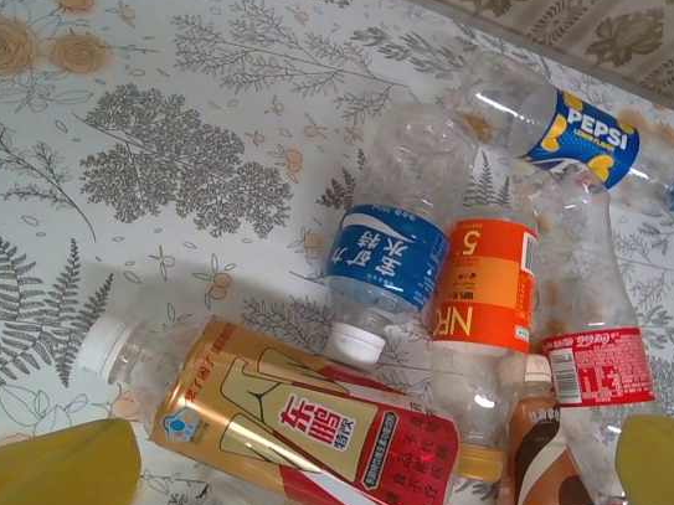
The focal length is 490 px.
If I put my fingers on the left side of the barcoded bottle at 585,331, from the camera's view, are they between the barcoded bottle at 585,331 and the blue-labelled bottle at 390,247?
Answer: yes
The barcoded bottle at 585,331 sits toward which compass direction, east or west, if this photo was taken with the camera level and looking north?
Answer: east
